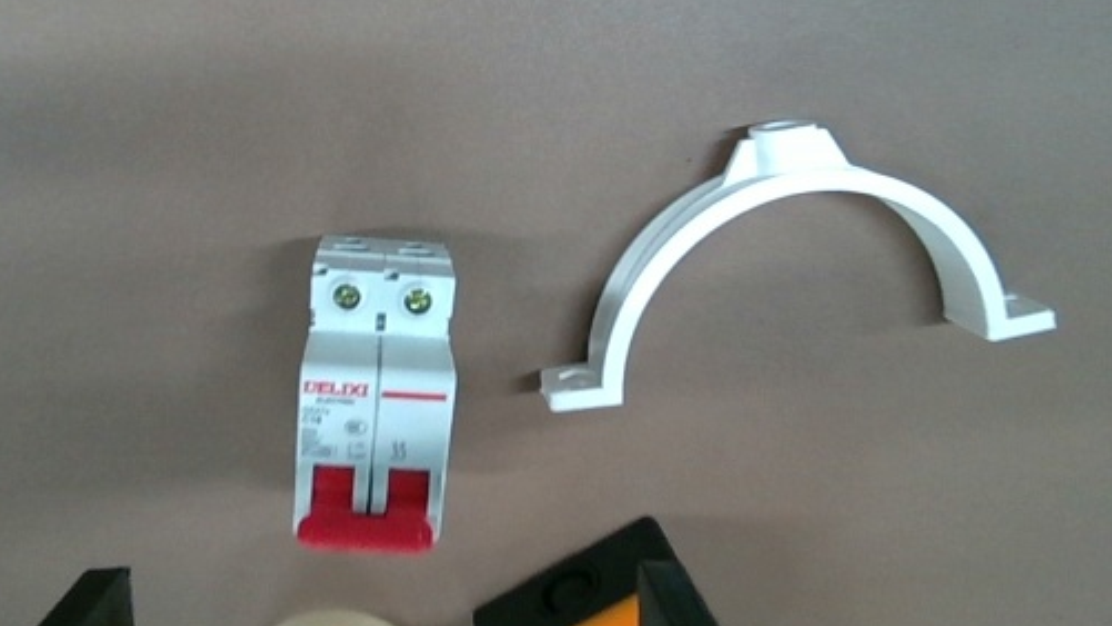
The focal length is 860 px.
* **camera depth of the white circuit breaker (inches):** 7.6
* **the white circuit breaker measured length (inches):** 3.2
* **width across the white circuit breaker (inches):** 1.4
